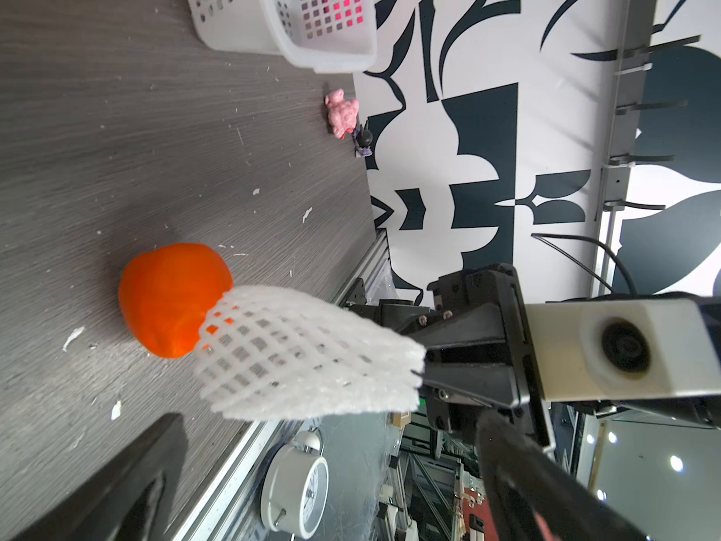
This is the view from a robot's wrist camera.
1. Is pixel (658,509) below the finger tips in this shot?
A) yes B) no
A
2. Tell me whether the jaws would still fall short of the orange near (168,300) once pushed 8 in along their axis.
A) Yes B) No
B
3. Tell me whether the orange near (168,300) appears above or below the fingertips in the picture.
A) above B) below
A
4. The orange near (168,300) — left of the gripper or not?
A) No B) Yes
B
